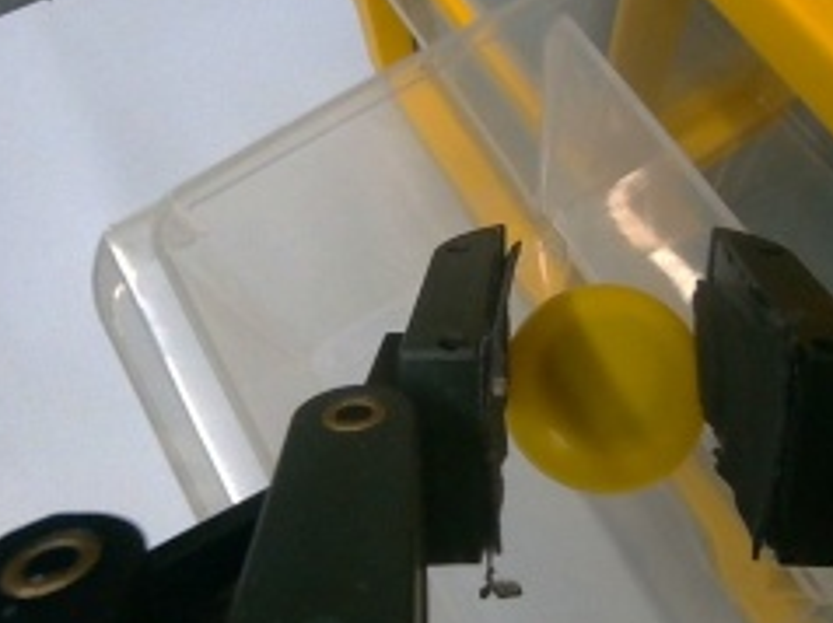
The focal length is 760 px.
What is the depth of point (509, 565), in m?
0.269
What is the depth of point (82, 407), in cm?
28.4
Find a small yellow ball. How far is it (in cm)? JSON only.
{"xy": [603, 390], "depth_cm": 8.5}
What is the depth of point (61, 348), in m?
0.293
